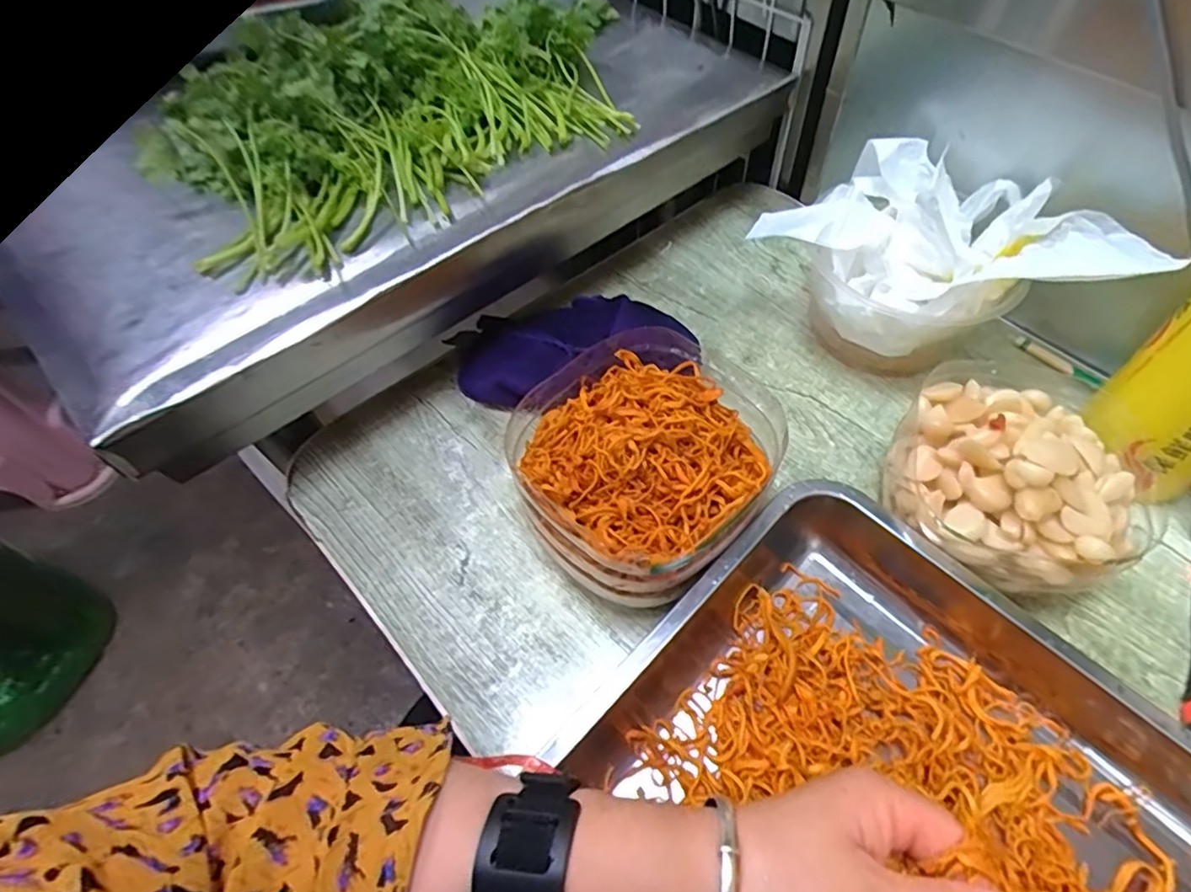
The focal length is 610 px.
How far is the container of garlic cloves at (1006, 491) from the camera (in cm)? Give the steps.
Edge pixels: (923, 380), (1155, 545)
Real span ≈ 19.0 cm
Span in the image = √((1155 - 923)² + (545 - 380)²) = 285 px
Depth = focal length · real span / span in the image = 610 · 19.0 / 285 = 40.7 cm
